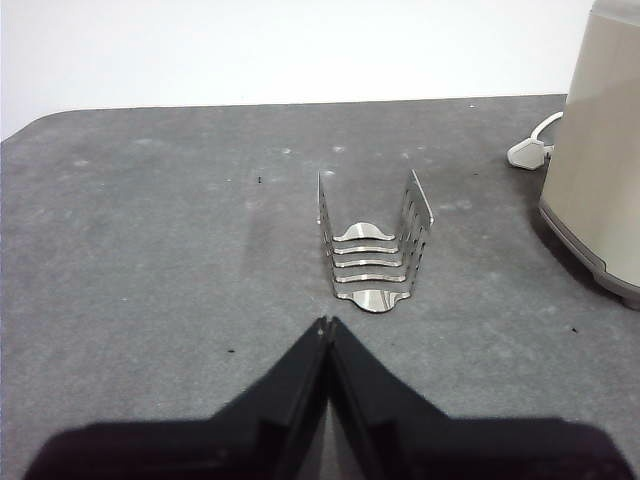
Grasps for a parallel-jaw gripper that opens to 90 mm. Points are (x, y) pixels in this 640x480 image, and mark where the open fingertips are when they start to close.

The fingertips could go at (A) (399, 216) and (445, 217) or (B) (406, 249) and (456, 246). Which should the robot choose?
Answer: A

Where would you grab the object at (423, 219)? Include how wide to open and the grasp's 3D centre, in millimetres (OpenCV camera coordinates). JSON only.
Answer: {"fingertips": [[402, 216], [442, 217]], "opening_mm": 35, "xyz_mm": [85, -21, 408]}

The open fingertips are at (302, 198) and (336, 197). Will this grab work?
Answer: No

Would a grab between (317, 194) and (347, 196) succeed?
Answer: No

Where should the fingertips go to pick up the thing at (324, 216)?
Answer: [[308, 226], [341, 224]]

